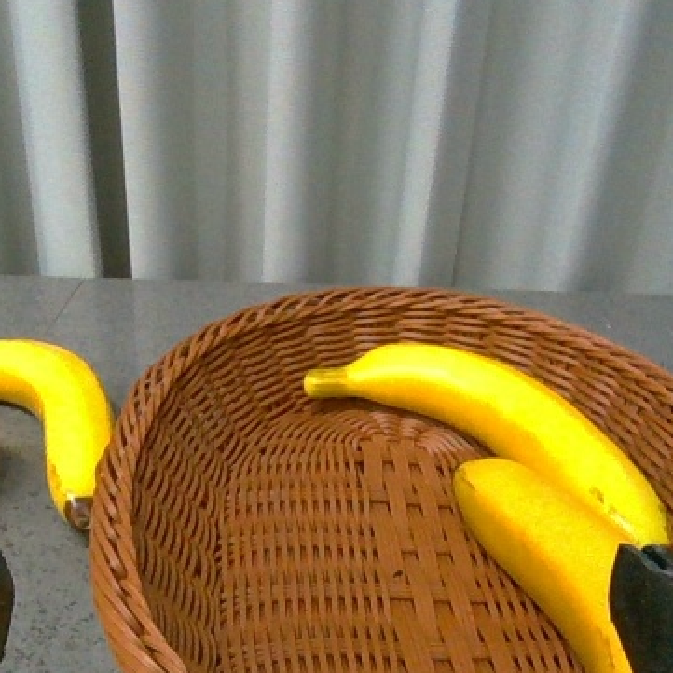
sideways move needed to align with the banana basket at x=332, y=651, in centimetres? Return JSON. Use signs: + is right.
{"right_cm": 3.0}
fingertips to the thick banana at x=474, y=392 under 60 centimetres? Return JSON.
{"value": true}
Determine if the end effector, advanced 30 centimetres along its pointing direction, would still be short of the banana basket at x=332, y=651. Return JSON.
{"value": false}
